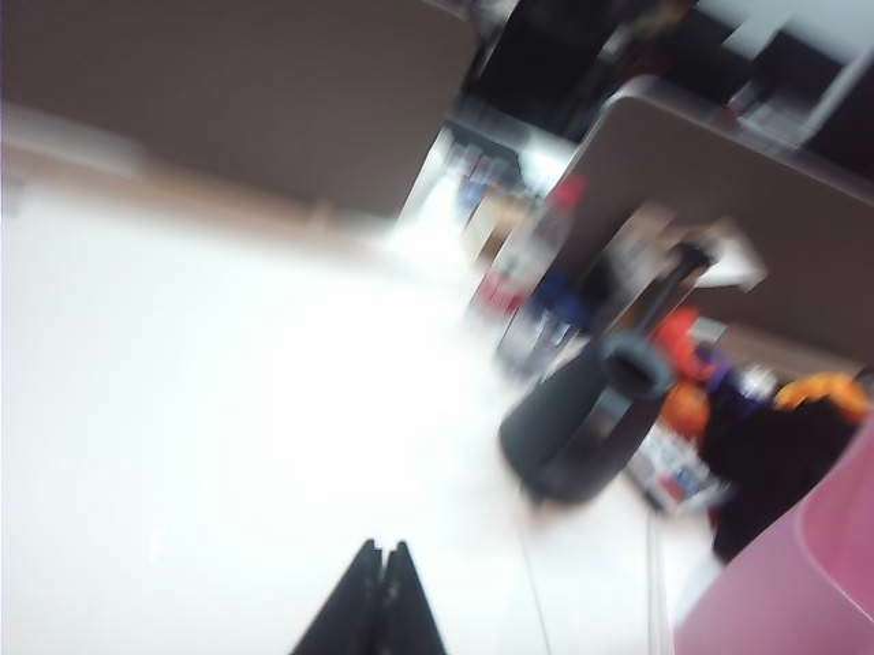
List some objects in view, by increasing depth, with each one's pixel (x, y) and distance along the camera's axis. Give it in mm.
plastic bottle: [533, 246], 766 mm
plastic bottle: [552, 315], 790 mm
orange toy: [686, 408], 813 mm

